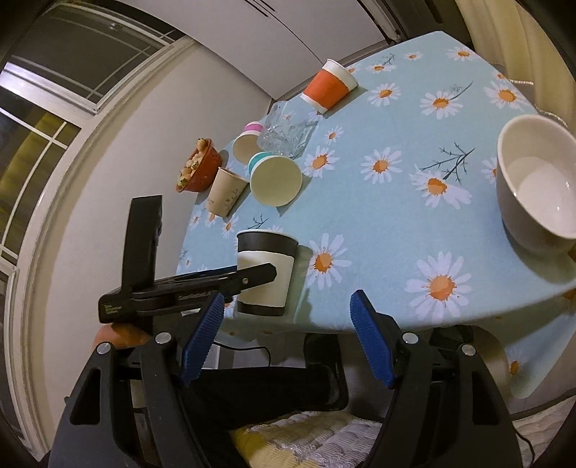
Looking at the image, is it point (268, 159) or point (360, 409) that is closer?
point (268, 159)

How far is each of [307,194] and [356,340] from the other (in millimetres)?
477

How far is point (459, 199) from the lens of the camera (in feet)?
0.513

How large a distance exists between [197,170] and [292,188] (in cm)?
34.5

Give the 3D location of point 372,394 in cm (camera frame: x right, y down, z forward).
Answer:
(24.0, 42.4, 46.1)

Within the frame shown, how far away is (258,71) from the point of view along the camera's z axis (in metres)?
1.278

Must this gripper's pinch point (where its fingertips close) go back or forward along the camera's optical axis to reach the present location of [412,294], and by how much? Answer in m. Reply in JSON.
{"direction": "forward", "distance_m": 0.036}

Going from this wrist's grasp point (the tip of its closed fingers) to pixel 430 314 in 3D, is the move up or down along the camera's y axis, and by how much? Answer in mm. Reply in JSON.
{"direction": "down", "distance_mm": 26}

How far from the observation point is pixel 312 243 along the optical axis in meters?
0.268

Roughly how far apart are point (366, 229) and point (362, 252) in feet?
0.083

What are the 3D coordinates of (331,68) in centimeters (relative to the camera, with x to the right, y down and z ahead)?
(7.5, -27.8, 27.6)

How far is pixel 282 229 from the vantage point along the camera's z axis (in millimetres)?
316

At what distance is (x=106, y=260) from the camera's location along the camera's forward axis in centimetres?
59.1

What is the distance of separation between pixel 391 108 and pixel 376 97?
0.047 metres

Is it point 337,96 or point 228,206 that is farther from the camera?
point 228,206

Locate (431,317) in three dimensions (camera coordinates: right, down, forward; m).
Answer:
(0.121, 0.064, 0.145)

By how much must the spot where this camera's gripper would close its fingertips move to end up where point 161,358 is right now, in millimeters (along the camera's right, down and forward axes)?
(-44, 5, -70)

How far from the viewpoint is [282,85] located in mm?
1390

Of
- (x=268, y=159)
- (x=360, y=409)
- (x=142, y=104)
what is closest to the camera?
(x=268, y=159)

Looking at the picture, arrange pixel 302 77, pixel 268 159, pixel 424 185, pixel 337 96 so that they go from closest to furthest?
1. pixel 424 185
2. pixel 268 159
3. pixel 337 96
4. pixel 302 77

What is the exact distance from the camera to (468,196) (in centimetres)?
15.0

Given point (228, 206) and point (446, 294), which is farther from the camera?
point (228, 206)

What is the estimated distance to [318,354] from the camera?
579 millimetres

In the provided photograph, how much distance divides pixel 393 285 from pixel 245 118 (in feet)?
4.724

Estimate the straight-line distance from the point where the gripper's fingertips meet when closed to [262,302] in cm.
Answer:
10.5

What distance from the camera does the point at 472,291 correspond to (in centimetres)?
12.7

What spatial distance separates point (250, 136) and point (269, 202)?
0.163 meters
